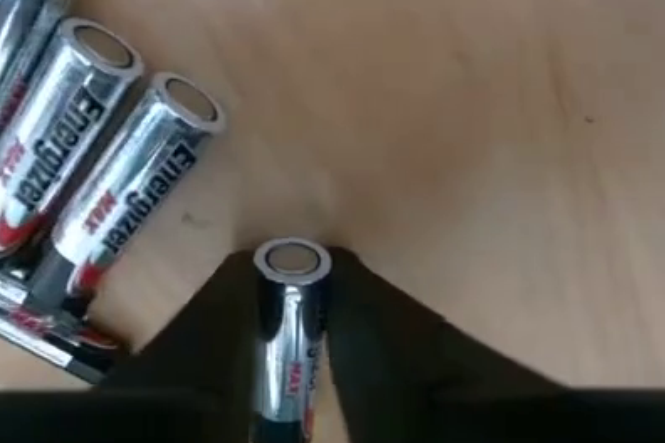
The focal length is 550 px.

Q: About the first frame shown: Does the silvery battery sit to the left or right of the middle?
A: left
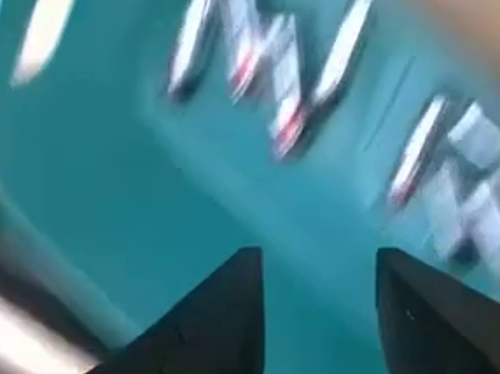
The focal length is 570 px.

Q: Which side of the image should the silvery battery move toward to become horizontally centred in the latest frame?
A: left
